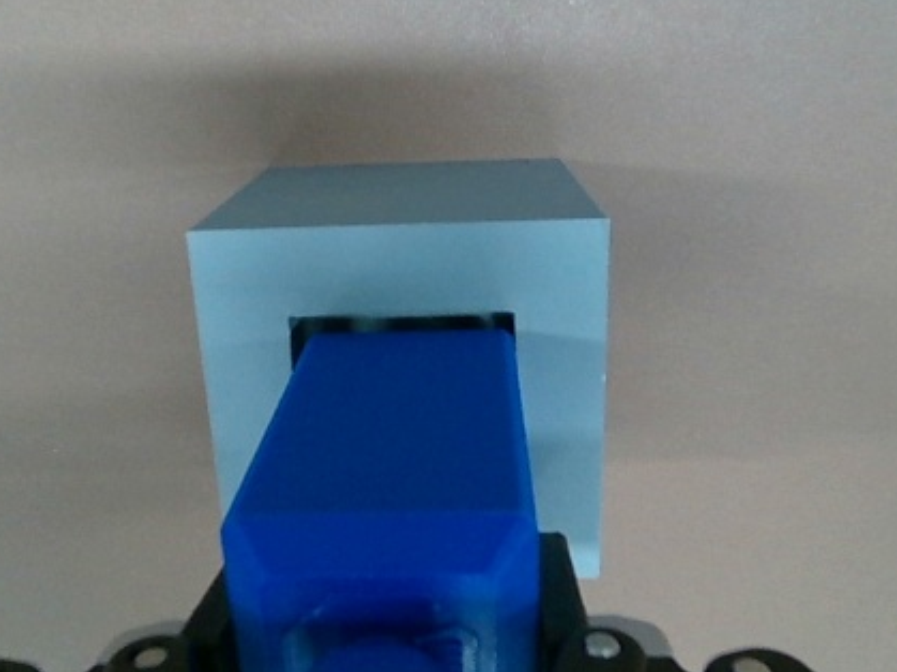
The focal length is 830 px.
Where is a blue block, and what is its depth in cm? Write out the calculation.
Pixel: (379, 527)
Edge pixels: (227, 565), (536, 530)
Apparent size = sqrt((536 - 227)**2 + (565 - 530)**2) = 311 px
Physical size ~ 4.5 cm
Distance = focal length * physical size / apparent size = 830 * 4.5 / 311 = 12.0 cm
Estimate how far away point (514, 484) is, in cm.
12.7
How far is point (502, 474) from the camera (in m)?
0.129
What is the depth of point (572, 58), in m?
0.242
